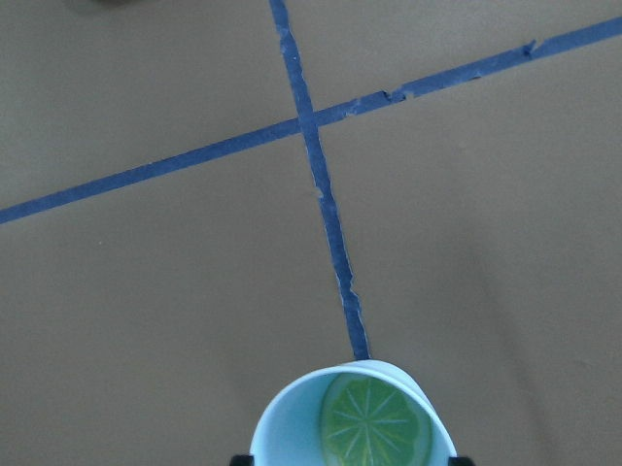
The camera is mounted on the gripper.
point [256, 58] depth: 282 millimeters
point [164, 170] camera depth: 286 millimeters
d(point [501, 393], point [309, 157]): 164 millimeters
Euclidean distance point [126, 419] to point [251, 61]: 233 millimeters
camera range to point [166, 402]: 266 millimeters
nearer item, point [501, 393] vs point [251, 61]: point [501, 393]
